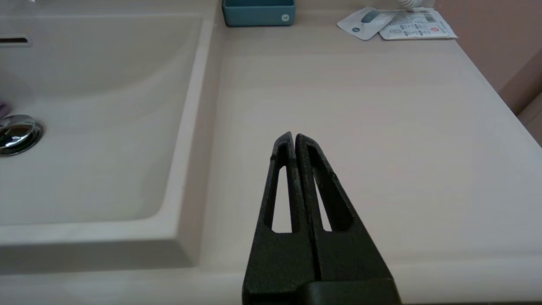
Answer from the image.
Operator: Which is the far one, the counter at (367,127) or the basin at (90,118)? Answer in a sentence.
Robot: It's the basin.
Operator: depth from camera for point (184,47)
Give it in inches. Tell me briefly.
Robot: Looks like 16.6 inches.
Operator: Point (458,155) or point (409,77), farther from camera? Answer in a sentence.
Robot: Point (409,77) is further.
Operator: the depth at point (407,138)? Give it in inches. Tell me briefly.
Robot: 12.9 inches or so.
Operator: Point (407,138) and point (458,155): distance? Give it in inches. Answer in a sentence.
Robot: They're about 2.3 inches apart.
